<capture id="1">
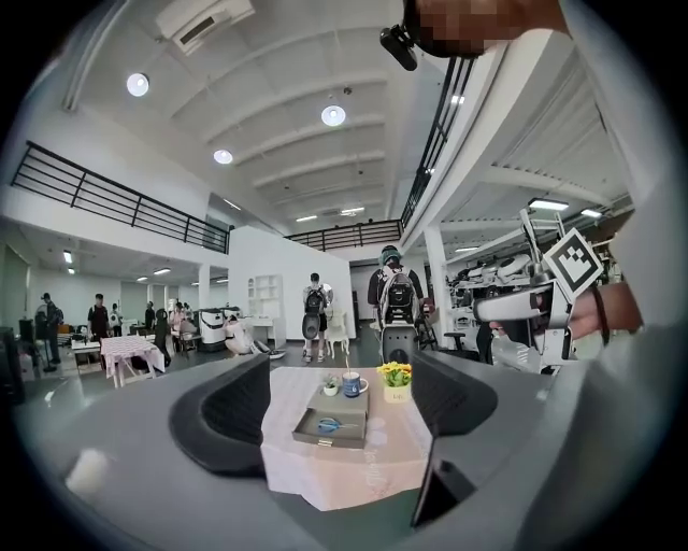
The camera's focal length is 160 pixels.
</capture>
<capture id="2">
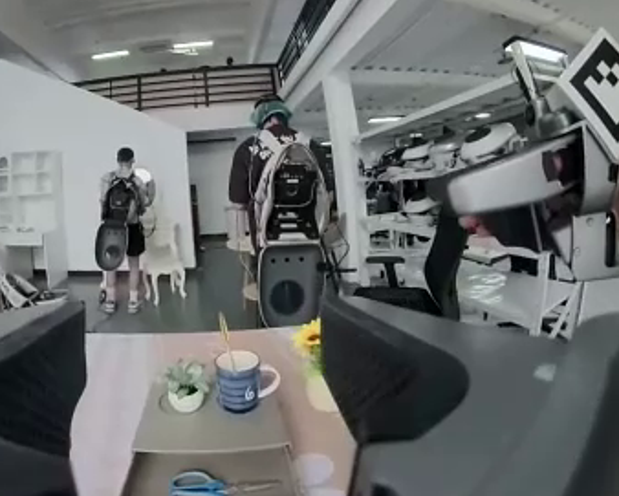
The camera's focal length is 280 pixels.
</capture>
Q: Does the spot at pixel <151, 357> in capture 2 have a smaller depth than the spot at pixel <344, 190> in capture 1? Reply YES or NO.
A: YES.
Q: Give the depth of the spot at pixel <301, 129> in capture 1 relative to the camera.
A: 3.94 metres.
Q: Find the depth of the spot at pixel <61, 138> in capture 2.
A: 2.50 metres.
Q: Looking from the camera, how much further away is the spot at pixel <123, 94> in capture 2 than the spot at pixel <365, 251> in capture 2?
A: 0.62 metres.
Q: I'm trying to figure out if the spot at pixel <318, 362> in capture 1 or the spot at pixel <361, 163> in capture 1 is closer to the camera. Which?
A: The spot at pixel <318, 362> in capture 1.
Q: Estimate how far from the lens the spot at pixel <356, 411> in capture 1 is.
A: 0.49 metres.
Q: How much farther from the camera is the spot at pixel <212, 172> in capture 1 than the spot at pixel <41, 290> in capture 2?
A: 1.49 metres.
